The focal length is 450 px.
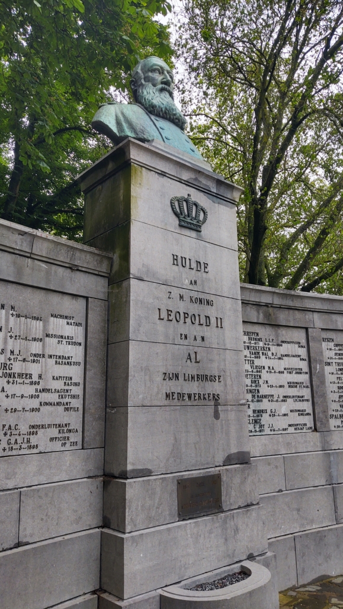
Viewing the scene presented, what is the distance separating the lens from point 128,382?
15.6 ft

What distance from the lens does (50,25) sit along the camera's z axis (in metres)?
7.34

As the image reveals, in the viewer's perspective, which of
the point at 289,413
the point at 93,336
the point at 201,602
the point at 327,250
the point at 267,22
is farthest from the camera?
the point at 327,250

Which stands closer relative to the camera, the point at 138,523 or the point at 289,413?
the point at 138,523

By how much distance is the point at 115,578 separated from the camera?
4.29 metres

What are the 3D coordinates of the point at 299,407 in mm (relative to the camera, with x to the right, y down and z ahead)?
(2057, 1662, 7305)

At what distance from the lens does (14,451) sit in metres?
4.23

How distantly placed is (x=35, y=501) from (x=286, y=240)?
1278 cm

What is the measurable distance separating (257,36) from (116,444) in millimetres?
10885

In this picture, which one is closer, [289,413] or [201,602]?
[201,602]

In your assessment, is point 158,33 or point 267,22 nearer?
point 158,33

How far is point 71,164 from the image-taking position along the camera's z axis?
48.9 ft

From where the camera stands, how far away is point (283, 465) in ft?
22.0

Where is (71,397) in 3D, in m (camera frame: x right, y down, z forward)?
(-1.05, 0.99, 4.81)

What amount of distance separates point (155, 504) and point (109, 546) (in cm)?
58

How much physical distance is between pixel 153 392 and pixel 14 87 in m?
6.62

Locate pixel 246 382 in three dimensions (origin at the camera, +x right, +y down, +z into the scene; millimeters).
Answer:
(1100, 1157, 6695)

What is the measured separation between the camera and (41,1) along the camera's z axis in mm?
7066

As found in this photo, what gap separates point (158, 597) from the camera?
4305mm

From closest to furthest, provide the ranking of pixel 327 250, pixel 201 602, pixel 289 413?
pixel 201 602, pixel 289 413, pixel 327 250

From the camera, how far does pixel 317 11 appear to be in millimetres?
10703

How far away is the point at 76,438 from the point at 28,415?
62cm

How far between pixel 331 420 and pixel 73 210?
33.0ft
